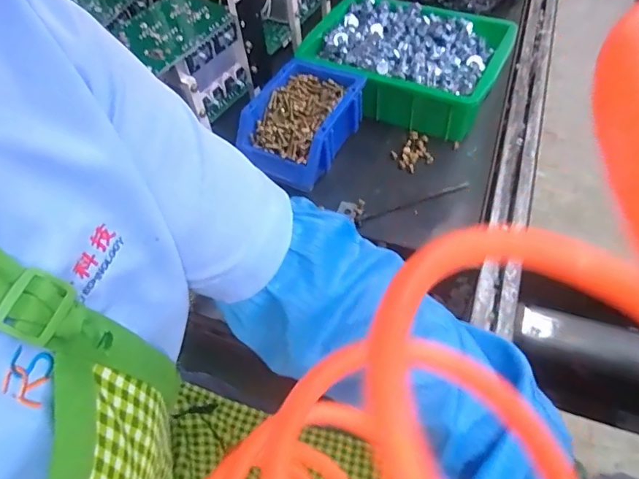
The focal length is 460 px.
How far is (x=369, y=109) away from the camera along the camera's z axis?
59.4 centimetres

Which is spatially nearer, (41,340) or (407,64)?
(41,340)

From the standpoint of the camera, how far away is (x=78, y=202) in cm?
20.0

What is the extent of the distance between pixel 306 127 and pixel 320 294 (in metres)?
0.298

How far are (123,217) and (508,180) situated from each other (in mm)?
457

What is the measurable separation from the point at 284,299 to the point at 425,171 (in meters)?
0.328

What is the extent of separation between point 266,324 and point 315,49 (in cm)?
44.3

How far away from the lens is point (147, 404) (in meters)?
0.246

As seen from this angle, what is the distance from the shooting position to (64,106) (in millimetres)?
194

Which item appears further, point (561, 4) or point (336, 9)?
point (561, 4)

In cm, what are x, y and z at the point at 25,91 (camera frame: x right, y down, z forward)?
(-11.8, -5.9, 18.6)

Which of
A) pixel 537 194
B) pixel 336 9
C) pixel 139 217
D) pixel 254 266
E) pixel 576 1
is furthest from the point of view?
pixel 576 1

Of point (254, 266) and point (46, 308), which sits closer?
point (46, 308)

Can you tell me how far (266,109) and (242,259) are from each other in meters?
0.326

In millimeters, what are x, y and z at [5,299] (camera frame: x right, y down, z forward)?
(-122, 23, 182)

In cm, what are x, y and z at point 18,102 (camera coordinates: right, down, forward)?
(-12.0, -5.5, 18.4)

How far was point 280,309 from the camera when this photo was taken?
0.921ft

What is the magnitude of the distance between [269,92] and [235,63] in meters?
0.066

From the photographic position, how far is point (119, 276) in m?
0.231

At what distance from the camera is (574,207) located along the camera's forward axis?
0.510 meters

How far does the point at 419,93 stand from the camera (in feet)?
1.725

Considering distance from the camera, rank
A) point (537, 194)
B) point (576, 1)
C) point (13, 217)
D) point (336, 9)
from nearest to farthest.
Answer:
point (13, 217), point (537, 194), point (336, 9), point (576, 1)

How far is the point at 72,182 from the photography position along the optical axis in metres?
0.196
